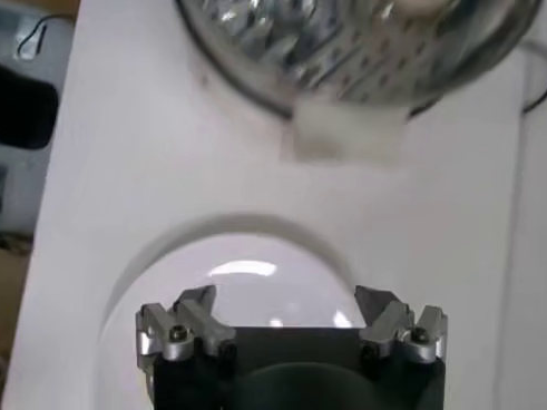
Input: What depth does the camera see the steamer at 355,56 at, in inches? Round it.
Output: Approx. 12 in
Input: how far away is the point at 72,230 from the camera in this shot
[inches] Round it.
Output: Approx. 16 in
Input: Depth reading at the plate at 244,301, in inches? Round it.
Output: Approx. 17 in
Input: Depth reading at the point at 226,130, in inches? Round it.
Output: Approx. 18 in
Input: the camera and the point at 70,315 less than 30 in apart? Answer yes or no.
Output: Yes
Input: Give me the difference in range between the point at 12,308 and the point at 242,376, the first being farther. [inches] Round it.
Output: Approx. 35 in
